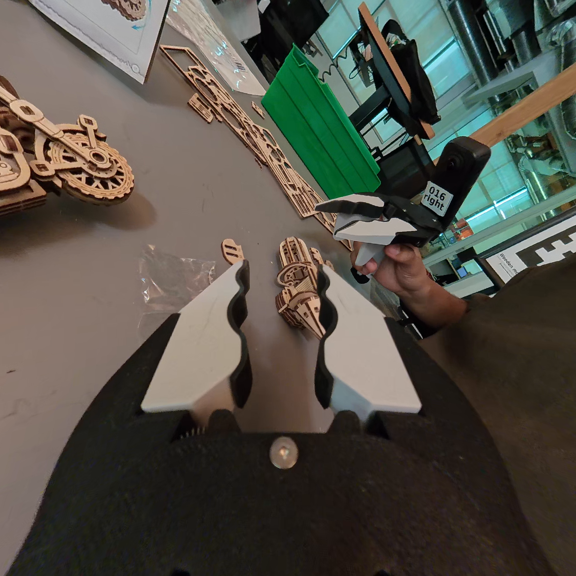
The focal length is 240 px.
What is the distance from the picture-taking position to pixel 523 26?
3.30 m

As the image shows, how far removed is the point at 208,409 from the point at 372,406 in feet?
0.14

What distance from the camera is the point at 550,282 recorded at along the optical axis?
0.28 meters

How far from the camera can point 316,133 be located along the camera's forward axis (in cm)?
46.7

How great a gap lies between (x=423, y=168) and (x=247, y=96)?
2.24 m

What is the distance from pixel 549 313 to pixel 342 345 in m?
0.30

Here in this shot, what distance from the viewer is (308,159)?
1.641 feet

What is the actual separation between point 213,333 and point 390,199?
30.2cm

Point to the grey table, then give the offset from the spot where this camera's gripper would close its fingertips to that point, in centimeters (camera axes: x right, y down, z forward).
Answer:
(187, 187), offset (-8.9, -7.4, 6.0)

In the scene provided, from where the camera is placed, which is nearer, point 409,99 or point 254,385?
point 254,385

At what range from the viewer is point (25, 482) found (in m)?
0.08

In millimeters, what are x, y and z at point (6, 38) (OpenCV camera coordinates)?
(-175, -155, 150)

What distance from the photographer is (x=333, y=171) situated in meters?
0.49

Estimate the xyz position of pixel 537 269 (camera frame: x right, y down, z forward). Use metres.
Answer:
(0.332, -0.025, 0.322)

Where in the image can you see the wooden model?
[297, 289]

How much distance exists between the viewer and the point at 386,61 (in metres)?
1.26

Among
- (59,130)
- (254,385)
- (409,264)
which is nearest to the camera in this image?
(59,130)

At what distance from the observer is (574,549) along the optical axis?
0.14m

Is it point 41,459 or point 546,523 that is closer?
point 41,459
